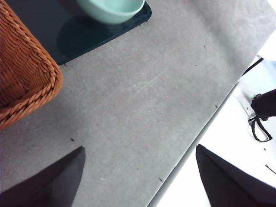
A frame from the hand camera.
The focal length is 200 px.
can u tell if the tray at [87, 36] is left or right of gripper left
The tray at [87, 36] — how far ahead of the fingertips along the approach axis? 26.6 cm
